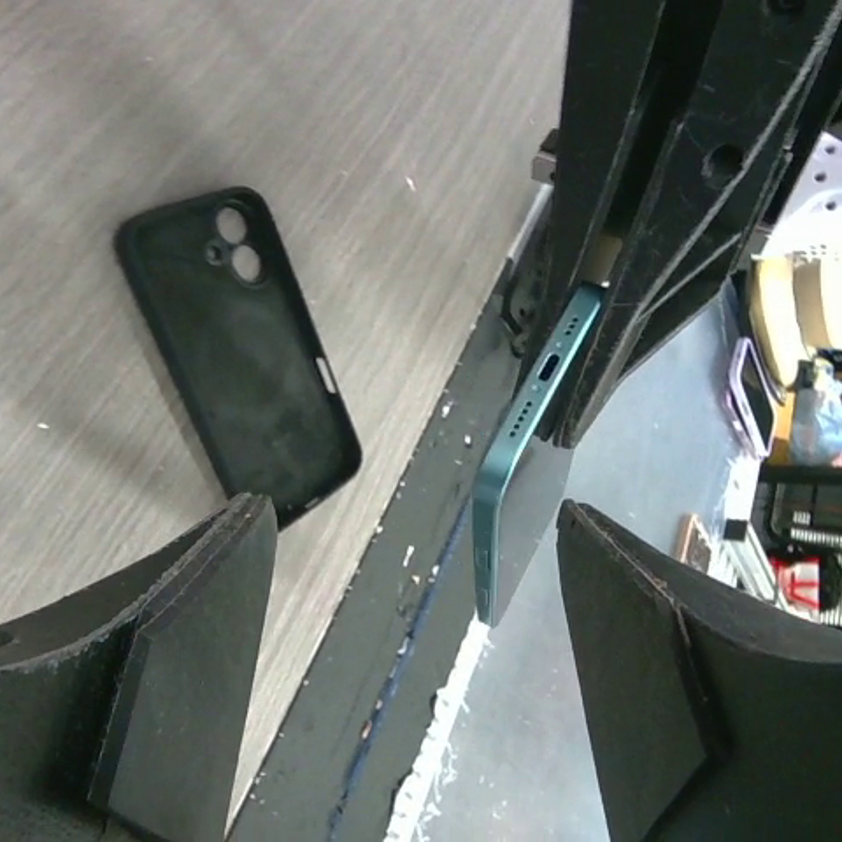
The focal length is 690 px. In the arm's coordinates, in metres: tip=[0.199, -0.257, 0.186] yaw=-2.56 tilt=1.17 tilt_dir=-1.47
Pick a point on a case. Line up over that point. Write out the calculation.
Case: pixel (237, 353)
Spot straight below the gripper: (83, 496)
Error right in the image ≈ 0.065 m
Error up in the image ≈ 0.064 m
Image right, in the arm's axes = (cos(yaw), sin(yaw)) = (cos(-2.56), sin(-2.56)) = (-0.836, -0.549)
Image up, in the arm's axes = (-sin(yaw), cos(yaw)) = (0.549, -0.836)
Move = error right × image right + error up × image up = 0.065 × (-0.836, -0.549) + 0.064 × (0.549, -0.836) = (-0.019, -0.089) m
Goal = tip + move = (0.199, -0.257) + (-0.019, -0.089) = (0.180, -0.346) m
Distance to move = √((-0.019)² + (-0.089)²) = 0.091 m
Lined up before the move (within 0.02 m)? 0.091 ≥ 0.02, so no
